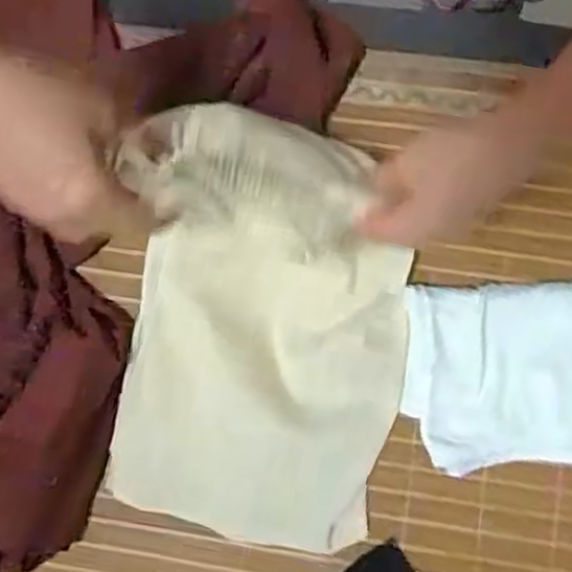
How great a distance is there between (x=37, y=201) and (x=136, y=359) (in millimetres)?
261

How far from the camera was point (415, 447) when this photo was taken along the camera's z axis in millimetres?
613

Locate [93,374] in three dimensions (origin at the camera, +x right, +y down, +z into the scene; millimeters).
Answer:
(-158, 73, 617)

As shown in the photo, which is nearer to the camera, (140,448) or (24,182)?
(24,182)

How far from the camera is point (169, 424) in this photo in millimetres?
622

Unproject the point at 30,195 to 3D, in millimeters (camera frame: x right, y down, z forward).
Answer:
(-131, -47, 383)

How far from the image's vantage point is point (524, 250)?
632 millimetres

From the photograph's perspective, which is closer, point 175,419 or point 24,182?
point 24,182

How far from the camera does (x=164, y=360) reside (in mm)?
624

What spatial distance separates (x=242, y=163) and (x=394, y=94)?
26.2 centimetres

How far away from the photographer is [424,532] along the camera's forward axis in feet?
1.987

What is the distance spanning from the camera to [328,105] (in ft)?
2.133

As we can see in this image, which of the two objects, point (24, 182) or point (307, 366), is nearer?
point (24, 182)

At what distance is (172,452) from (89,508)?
82 millimetres

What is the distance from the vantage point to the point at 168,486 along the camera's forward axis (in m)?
0.616

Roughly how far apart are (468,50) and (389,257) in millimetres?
258

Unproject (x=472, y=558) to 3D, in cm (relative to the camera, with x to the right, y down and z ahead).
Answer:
(14.8, 21.7, 60.0)

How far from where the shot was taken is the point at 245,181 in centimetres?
43.0

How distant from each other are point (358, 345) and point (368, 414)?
0.182 ft

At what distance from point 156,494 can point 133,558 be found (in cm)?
5.6

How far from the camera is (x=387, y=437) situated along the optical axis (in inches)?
23.60
